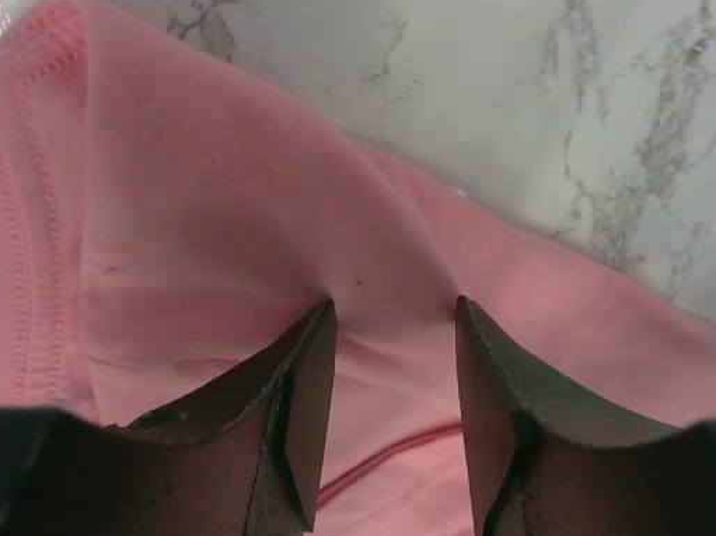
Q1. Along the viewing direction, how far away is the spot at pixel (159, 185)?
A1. 126 millimeters

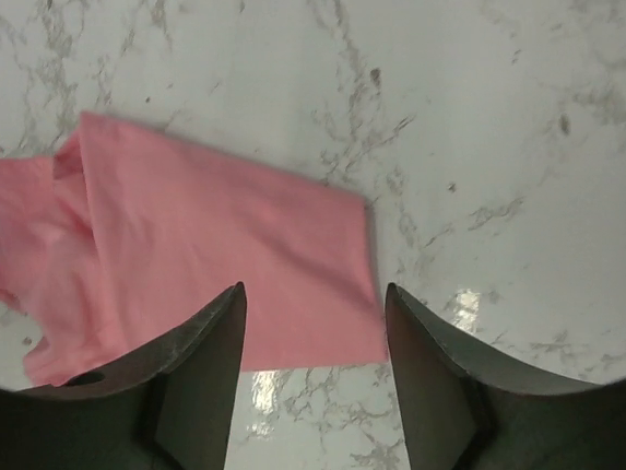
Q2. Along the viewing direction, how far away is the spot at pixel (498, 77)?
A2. 281 millimeters

